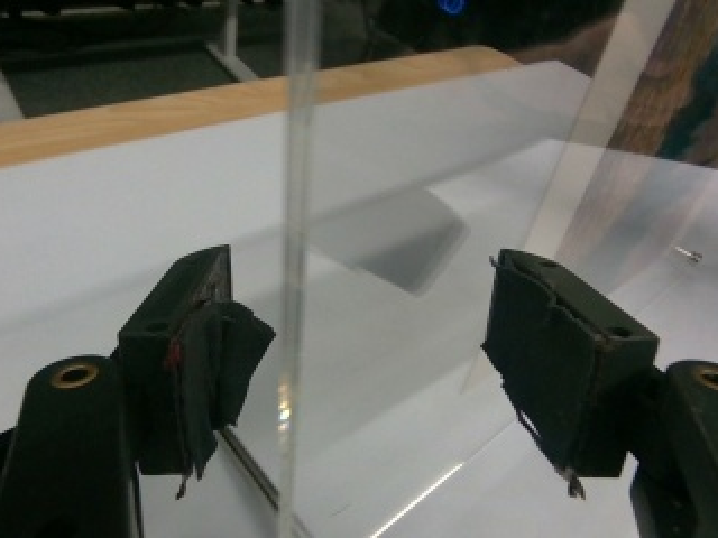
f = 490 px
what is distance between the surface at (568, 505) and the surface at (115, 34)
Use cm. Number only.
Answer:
210.0
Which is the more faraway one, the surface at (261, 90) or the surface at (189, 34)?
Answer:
surface at (189, 34)
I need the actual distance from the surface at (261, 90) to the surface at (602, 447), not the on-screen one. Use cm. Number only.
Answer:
41.8
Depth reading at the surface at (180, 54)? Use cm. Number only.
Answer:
176.0
